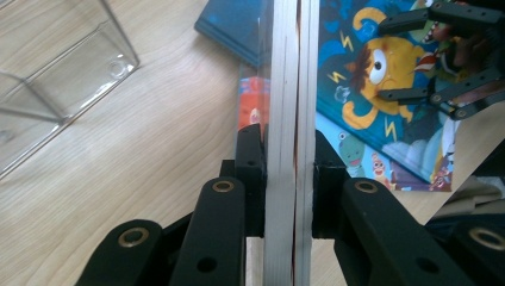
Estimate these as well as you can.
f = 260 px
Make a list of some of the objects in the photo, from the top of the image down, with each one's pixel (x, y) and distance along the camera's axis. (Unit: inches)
- dark blue book: [234, 24], 8.8 in
- clear acrylic holder: [58, 57], 8.5 in
- blue children's book: [355, 63], 10.0 in
- blue children's book: [360, 159], 10.5 in

